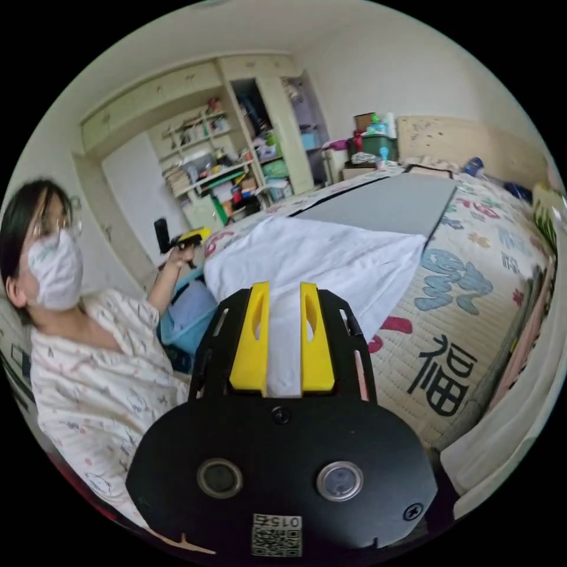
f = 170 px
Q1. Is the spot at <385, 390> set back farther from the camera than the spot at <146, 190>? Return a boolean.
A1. False

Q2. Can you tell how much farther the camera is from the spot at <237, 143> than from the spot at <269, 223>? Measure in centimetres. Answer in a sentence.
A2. It's 148.4cm farther away.

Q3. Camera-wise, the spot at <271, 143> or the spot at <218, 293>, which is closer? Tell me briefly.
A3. the spot at <218, 293>

